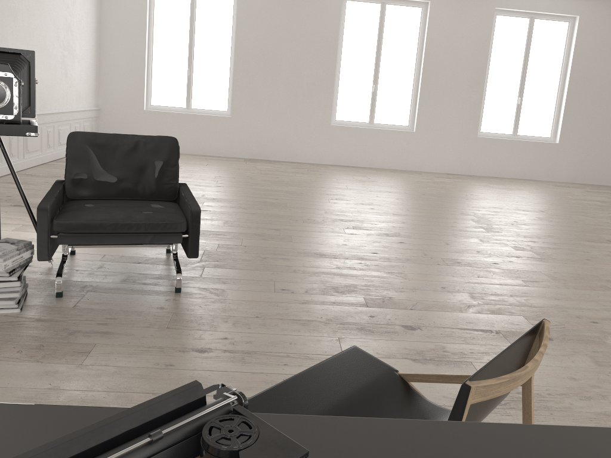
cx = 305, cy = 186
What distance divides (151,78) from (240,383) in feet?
30.3

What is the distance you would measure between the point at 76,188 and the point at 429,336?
2.65 meters

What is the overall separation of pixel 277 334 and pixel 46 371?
1190 mm

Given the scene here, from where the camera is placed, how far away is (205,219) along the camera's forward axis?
555 centimetres

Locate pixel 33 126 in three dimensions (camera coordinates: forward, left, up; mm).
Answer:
(3556, 1836, 409)

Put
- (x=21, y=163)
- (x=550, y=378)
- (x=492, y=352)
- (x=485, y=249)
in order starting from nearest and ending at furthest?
(x=550, y=378)
(x=492, y=352)
(x=485, y=249)
(x=21, y=163)

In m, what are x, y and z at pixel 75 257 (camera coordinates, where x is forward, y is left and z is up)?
(4.03, 1.76, -0.54)

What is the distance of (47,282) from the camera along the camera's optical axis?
11.5 ft

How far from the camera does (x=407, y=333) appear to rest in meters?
3.19

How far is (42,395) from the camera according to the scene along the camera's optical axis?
227 centimetres

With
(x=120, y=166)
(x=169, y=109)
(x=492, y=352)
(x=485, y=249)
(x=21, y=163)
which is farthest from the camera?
(x=169, y=109)

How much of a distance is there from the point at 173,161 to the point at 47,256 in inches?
47.9

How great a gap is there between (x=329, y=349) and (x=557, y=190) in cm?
852

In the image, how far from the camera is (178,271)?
3.53 metres

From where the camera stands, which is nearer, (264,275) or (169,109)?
(264,275)

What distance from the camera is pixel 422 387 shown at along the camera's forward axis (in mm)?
2590

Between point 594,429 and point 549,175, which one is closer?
point 594,429

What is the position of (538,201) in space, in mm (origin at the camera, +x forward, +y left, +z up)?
(8552, -3778, -234)

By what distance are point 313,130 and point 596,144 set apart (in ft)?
20.0

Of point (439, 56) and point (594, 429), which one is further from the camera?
point (439, 56)

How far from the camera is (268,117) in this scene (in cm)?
1082

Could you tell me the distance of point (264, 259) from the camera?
172 inches
